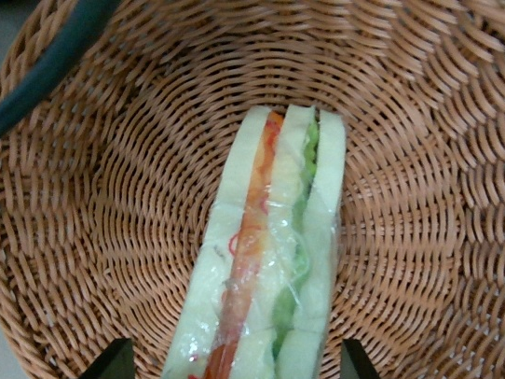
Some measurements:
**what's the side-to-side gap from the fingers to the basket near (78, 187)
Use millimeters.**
101 mm left.

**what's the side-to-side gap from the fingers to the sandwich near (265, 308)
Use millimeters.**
11 mm right.

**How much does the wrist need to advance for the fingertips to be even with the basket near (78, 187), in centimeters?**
6.6 cm ahead.

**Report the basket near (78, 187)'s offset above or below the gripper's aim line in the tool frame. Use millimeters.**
The gripper should go 68 mm up.

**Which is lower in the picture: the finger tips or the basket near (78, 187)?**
The finger tips are lower in the picture.

